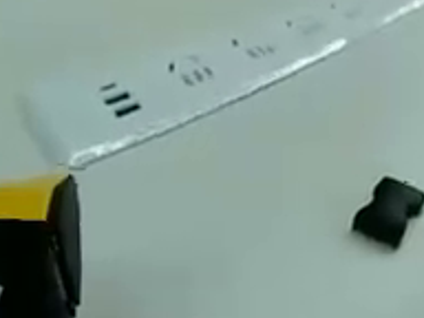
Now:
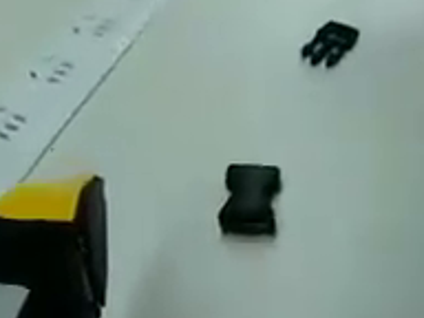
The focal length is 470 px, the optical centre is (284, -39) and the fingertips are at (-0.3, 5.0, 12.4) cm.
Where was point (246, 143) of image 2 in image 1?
[406, 164]
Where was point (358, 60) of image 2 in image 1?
out of view
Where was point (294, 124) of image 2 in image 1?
out of view
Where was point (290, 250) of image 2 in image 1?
[409, 264]
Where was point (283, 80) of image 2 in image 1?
out of view
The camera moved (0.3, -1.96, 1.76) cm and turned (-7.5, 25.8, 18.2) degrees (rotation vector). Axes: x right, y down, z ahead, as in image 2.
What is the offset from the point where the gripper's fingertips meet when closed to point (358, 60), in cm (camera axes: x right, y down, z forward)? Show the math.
In image 1: out of view, so can't triangulate
Depth by eye ≈ 23.0 cm
Right of the camera ≈ 3.8 cm
Down from the camera ≈ 5.0 cm
Offset = (right, down, depth) - fingertips = (3.8, 5.0, 23.0) - (-0.3, 5.0, 12.4) = (4.1, 0.0, 10.6) cm
Would the fingertips close on that exact spot? no
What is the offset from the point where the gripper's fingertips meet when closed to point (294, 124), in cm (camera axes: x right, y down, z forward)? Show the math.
In image 1: out of view, so can't triangulate
Depth by eye ≈ 19.2 cm
Right of the camera ≈ 0.5 cm
Down from the camera ≈ 7.0 cm
Offset = (right, down, depth) - fingertips = (0.5, 7.0, 19.2) - (-0.3, 5.0, 12.4) = (0.8, 2.0, 6.8) cm
Would the fingertips close on that exact spot? no
